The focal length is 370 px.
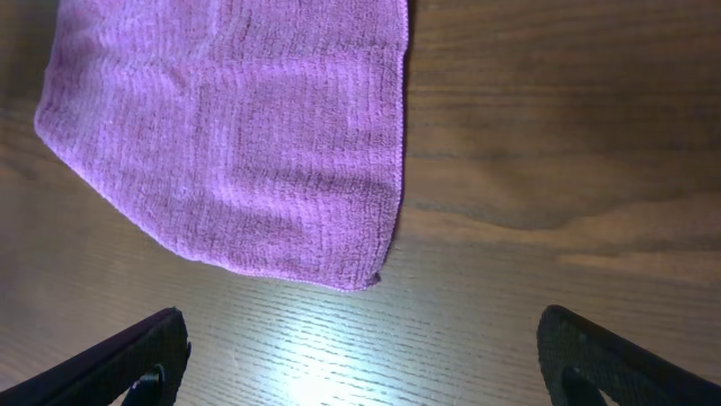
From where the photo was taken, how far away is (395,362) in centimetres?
20.9

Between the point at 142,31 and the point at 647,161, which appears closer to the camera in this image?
the point at 647,161

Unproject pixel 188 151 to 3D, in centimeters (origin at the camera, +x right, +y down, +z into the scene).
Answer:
(-11.9, -3.5, 25.7)

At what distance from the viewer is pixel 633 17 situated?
17.6 cm

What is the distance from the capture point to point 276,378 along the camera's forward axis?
234 millimetres

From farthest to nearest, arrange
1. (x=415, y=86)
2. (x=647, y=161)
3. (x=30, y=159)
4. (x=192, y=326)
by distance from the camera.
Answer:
(x=30, y=159) → (x=192, y=326) → (x=415, y=86) → (x=647, y=161)

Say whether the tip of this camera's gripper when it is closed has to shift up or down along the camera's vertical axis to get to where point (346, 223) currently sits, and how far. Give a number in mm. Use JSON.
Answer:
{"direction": "up", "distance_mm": 22}

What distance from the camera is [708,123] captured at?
0.542 feet

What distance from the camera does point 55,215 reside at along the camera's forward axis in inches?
12.10

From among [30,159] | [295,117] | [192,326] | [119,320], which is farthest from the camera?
[30,159]

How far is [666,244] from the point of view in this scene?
169 millimetres

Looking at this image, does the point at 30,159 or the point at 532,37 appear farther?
the point at 30,159

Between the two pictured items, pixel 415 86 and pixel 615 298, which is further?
pixel 415 86

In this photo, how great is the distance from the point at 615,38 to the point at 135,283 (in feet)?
1.121

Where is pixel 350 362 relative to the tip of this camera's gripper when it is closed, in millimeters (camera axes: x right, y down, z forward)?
(-4, 61, 123)

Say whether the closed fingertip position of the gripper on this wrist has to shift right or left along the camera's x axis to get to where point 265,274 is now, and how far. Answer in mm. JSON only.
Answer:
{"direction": "left", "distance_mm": 58}

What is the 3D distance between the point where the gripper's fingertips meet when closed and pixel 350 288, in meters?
0.115

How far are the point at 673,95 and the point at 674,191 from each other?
4.5cm

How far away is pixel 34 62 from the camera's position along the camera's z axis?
32.1 centimetres

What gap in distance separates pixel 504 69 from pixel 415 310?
140 mm

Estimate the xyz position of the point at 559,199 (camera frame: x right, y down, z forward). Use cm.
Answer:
(10.2, -0.1, 18.4)

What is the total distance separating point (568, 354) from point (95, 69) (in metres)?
0.364

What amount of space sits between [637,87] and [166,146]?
11.35 inches

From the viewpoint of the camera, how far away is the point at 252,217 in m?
0.238

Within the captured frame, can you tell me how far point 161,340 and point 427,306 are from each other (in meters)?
0.149

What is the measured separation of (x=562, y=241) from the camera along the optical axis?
0.601ft

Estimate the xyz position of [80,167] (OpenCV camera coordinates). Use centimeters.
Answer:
(-21.8, -2.7, 28.5)
